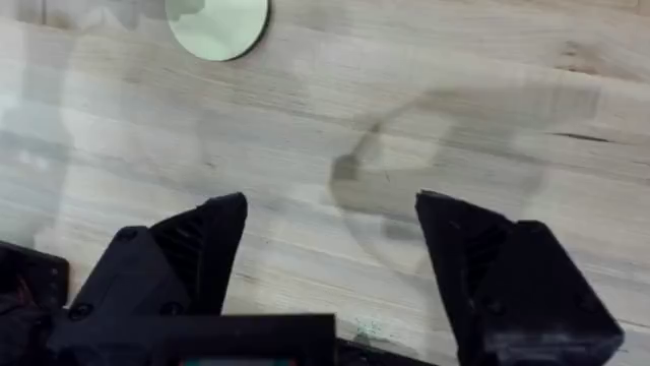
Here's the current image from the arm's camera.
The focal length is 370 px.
A string stretched from the cream plate at (219, 23) to the spot at (256, 63) would measure 56 mm.
The z-distance from the camera to the cream plate at (219, 23) is 398 mm.
The 3D distance between the spot at (69, 116) and the spot at (262, 126) comes to 248 mm.
From the viewpoint of this photo, the spot at (69, 116) is 454 mm away.
From the spot at (31, 80) to the spot at (179, 23) it is 213 mm.
The z-distance from the camera to the spot at (179, 23) is 405 mm.
The image puts the spot at (262, 126) at a depth of 412 mm.
